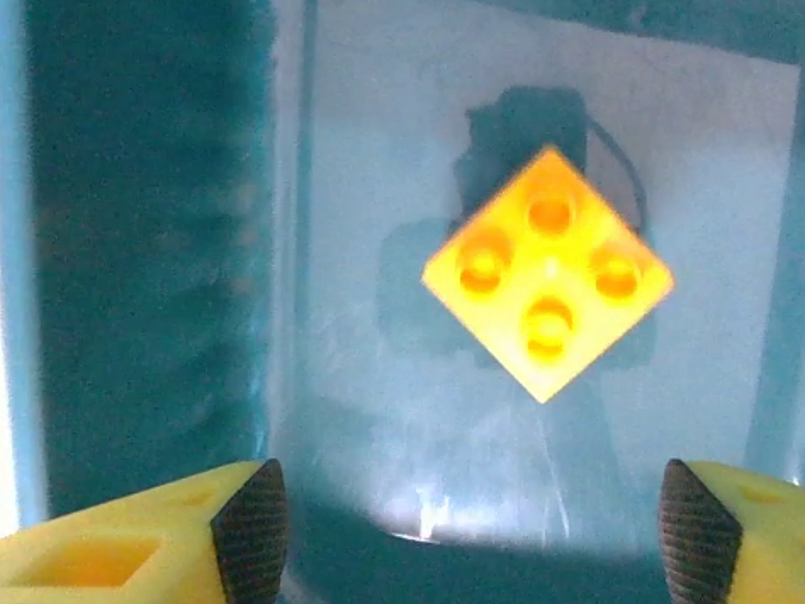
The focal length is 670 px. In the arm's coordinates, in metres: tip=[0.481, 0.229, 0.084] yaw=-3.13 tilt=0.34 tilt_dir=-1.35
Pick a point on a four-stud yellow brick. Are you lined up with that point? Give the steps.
Four-stud yellow brick: pixel (546, 272)
Where the gripper would land: (492, 354)
Gap right in the picture ~ 0.011 m
Gap up in the picture ~ 0.027 m
Picture right, in the arm's axes = (cos(yaw), sin(yaw)) = (cos(-3.13), sin(-3.13)) = (-1.000, -0.012)
Picture up, in the arm's axes = (-sin(yaw), cos(yaw)) = (0.012, -1.000)
Move = gap right * picture right + gap up * picture up = 0.011 * (-1.000, -0.012) + 0.027 * (0.012, -1.000) = (-0.011, -0.027) m
Target = tip + move = (0.481, 0.229) + (-0.011, -0.027) = (0.470, 0.202) m
Distance to move = sqrt((-0.011)**2 + (-0.027)**2) = 0.029 m
Lined up (within 0.02 m)? 0.029 >= 0.02, so no
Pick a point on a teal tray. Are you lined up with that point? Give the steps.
Teal tray: pixel (140, 173)
Where the gripper would land: (492, 354)
Gap right in the picture ~ -0.063 m
Gap up in the picture ~ 0.046 m
Picture right, in the arm's axes = (cos(yaw), sin(yaw)) = (cos(-3.13), sin(-3.13)) = (-1.000, -0.012)
Picture up, in the arm's axes = (-sin(yaw), cos(yaw)) = (0.012, -1.000)
Move = gap right * picture right + gap up * picture up = -0.063 * (-1.000, -0.012) + 0.046 * (0.012, -1.000) = (0.064, -0.045) m
Target = tip + move = (0.481, 0.229) + (0.064, -0.045) = (0.545, 0.184) m
Distance to move = sqrt(0.064**2 + (-0.045)**2) = 0.078 m
Lined up (within 0.02 m)? 0.078 >= 0.02, so no
